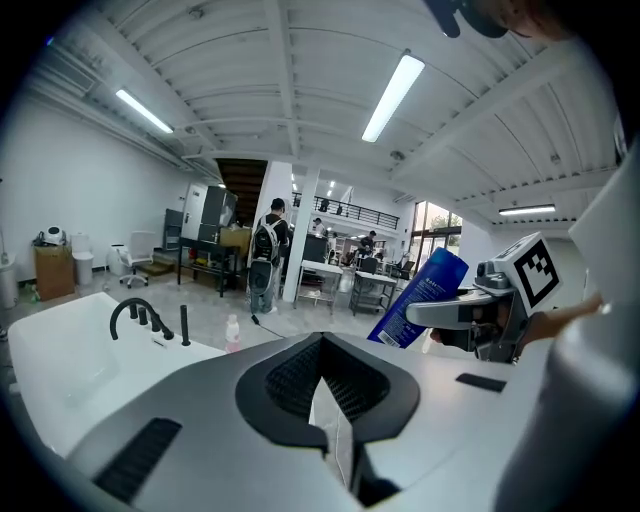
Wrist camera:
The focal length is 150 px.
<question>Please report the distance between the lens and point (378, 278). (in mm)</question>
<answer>2735mm</answer>
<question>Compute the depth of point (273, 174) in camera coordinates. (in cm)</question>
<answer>300.7cm</answer>
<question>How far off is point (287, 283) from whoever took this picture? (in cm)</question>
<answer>279.9cm</answer>
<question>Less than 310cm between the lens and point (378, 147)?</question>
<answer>yep</answer>
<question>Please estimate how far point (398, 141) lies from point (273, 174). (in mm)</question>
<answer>2518mm</answer>
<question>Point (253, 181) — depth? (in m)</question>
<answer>3.434m</answer>
